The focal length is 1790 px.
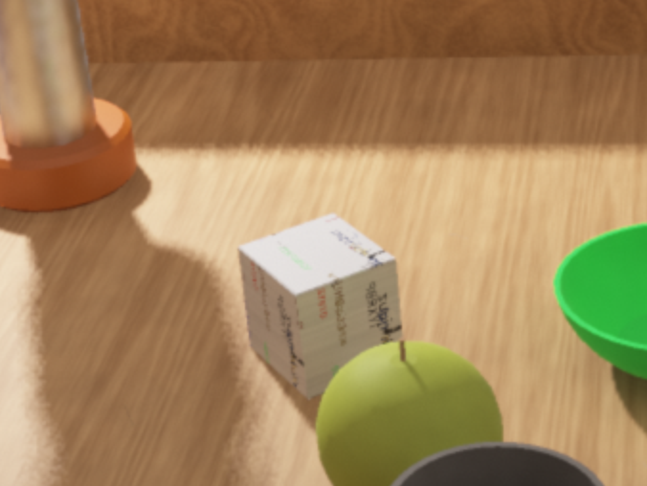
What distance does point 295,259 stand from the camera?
0.876 meters

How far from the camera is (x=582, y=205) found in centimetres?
102.3

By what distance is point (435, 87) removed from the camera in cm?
118.5

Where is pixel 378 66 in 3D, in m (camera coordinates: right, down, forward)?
(0.037, -0.121, 1.224)

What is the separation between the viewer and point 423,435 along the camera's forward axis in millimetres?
739

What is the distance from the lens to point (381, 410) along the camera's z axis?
744 millimetres

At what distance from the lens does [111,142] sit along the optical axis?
1.077 metres

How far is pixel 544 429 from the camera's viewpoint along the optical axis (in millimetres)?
836

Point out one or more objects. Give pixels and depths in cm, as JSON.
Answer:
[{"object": "box", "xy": [318, 299], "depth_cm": 85.4}]

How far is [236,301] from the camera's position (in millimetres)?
964
